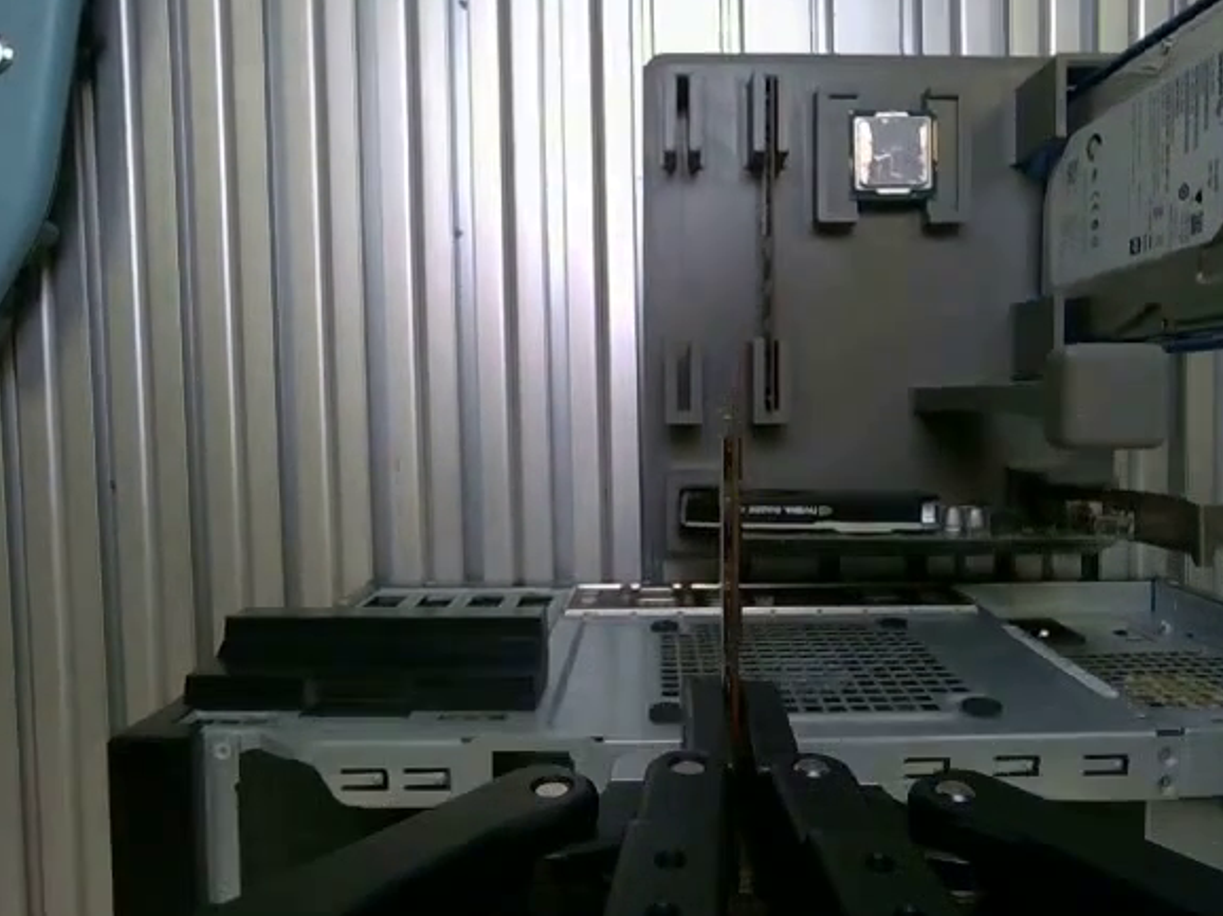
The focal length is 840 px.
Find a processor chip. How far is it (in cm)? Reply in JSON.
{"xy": [893, 140], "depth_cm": 34.4}
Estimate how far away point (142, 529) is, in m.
0.363
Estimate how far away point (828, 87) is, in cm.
34.7
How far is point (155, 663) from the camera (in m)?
0.365
